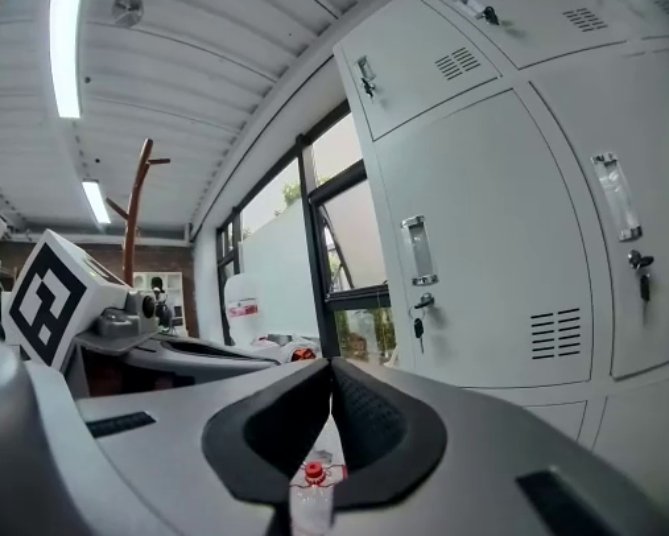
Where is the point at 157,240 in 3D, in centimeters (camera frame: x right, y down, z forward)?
(-348.0, -50.8, 312.9)

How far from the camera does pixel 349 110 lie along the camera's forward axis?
4.338 feet

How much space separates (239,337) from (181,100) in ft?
6.759

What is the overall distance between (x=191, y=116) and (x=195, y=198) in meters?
1.616

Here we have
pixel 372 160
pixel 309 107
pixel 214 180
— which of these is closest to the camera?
pixel 372 160

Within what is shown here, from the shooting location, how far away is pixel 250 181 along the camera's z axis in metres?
2.232

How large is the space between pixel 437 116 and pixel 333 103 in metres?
1.545

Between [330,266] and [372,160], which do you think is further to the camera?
[330,266]

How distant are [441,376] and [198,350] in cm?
32.3

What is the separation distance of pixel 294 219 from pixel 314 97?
1.056 metres

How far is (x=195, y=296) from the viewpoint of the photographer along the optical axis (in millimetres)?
3542

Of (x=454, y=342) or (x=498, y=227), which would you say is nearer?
(x=498, y=227)

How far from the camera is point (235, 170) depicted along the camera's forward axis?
2.036 m

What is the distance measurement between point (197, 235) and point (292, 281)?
2915 mm

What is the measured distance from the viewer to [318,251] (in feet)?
4.914

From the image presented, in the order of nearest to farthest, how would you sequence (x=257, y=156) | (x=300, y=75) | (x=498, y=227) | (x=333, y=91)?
(x=498, y=227) → (x=300, y=75) → (x=333, y=91) → (x=257, y=156)

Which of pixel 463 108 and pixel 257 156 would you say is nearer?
pixel 463 108

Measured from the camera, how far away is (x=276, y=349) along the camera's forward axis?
1246mm

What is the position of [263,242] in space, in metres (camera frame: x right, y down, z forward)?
(-0.821, -0.294, 2.205)

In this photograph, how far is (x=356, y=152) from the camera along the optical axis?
1.324 metres

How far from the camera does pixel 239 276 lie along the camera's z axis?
125.7cm

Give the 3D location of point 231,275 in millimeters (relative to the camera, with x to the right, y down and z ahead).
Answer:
(-1638, 124, 2963)

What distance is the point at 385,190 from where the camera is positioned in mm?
336
